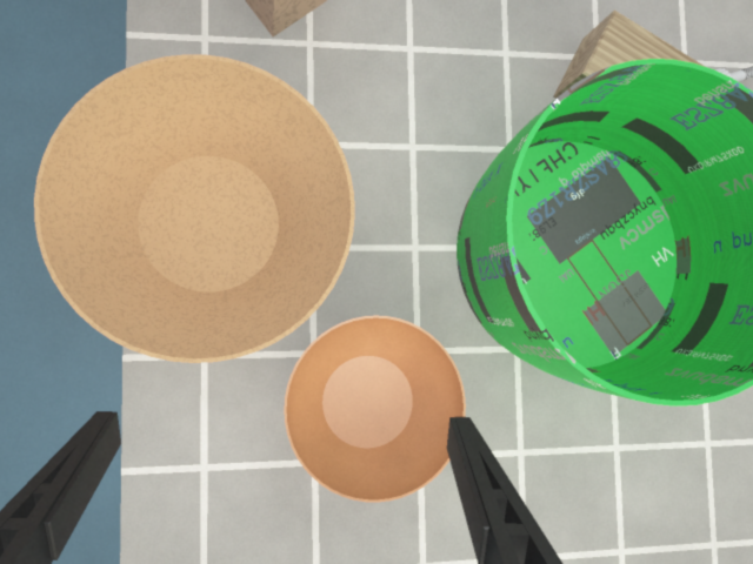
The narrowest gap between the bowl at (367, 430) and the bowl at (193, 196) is 0.018 meters.
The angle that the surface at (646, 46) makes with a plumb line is 90°.
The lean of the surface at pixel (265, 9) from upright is 0°.
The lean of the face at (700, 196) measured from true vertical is 7°.
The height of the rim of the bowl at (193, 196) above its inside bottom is 0.041 meters.
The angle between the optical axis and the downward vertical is 12°.
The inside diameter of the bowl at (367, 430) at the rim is 0.079 meters.
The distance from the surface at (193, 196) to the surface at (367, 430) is 0.138 meters.
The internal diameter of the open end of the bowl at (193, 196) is 0.123 meters.
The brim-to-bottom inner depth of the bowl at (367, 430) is 0.023 meters.
